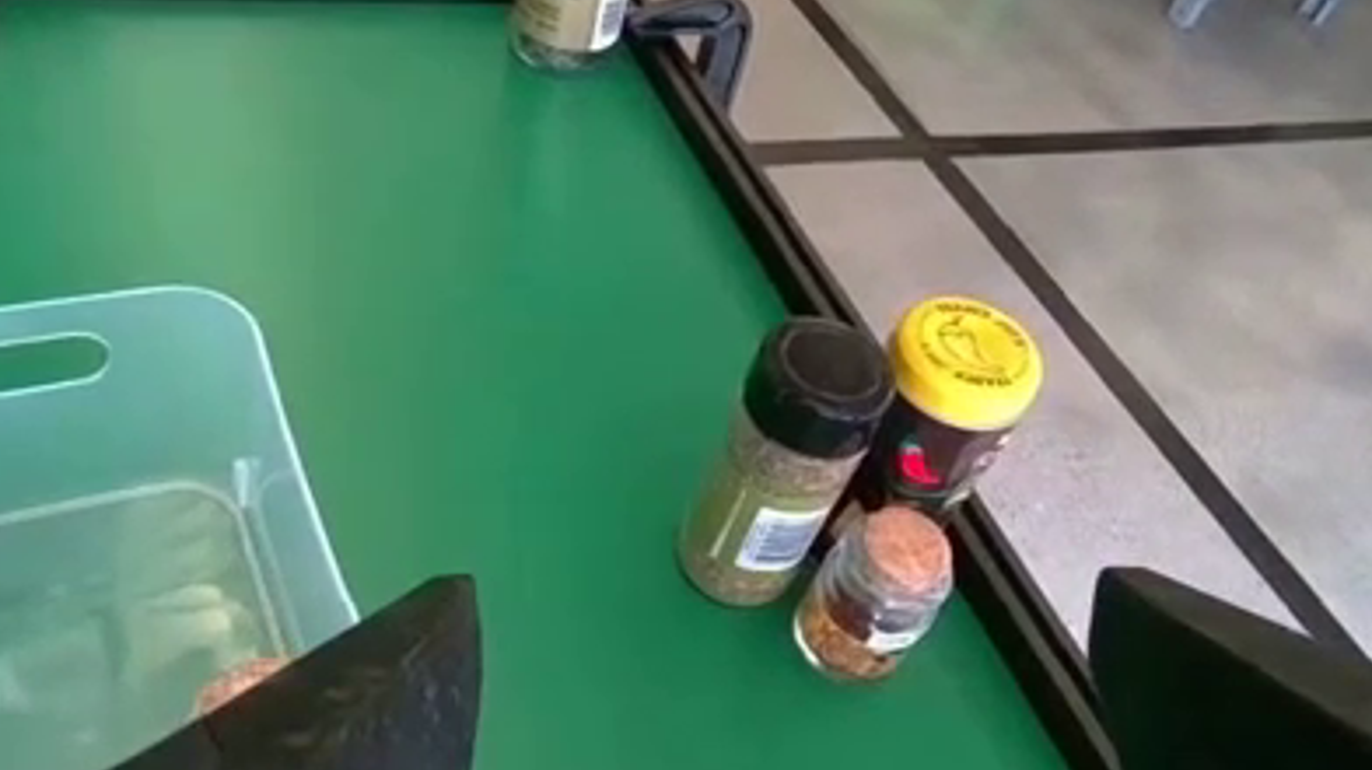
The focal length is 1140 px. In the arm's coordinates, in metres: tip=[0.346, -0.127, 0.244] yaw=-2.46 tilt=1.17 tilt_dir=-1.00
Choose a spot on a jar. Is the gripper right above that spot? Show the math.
Jar: pixel (817, 390)
Going straight down, the gripper lands: below the image
Gap right in the image: about 0.067 m
Gap up in the image: about 0.193 m
Image right, in the arm's axes = (cos(yaw), sin(yaw)) = (cos(-2.46), sin(-2.46)) = (-0.777, -0.630)
Image up, in the arm's axes = (-sin(yaw), cos(yaw)) = (0.630, -0.777)
Move = gap right * image right + gap up * image up = 0.067 * (-0.777, -0.630) + 0.193 * (0.630, -0.777) = (0.070, -0.192) m
Goal = tip + move = (0.346, -0.127) + (0.070, -0.192) = (0.416, -0.319) m
Distance to move = sqrt(0.070^2 + (-0.192)^2) = 0.204 m
Lined up (within 0.02 m)? 0.204 >= 0.02, so no
